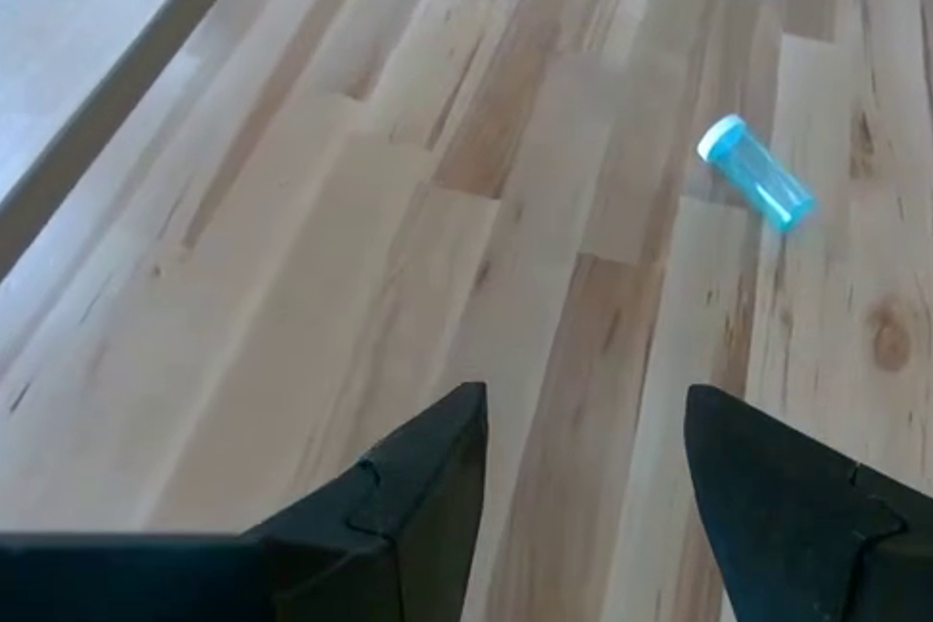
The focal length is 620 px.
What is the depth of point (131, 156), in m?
0.32
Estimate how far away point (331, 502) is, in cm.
6.4
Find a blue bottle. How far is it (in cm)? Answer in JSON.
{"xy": [736, 154], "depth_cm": 31.9}
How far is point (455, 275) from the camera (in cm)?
29.7
